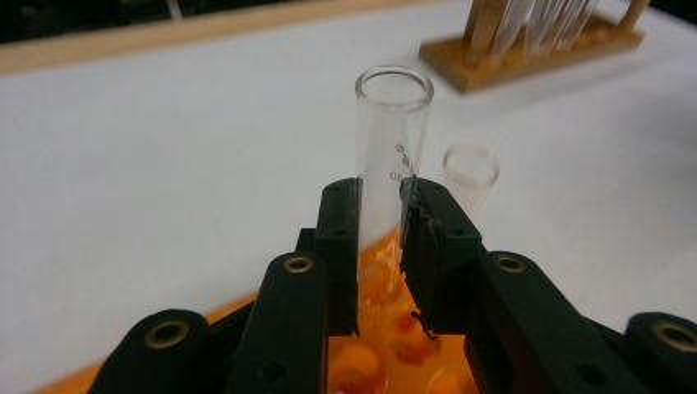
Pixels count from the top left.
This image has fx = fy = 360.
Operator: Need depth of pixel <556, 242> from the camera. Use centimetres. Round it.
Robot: 21 cm.
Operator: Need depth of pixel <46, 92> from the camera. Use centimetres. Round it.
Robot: 27 cm.
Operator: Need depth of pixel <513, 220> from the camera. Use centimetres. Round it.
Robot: 21 cm.
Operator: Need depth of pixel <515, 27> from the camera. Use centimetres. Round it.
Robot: 28 cm.
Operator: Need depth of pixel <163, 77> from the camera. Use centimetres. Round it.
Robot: 29 cm.
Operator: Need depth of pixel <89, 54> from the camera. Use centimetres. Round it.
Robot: 34 cm.
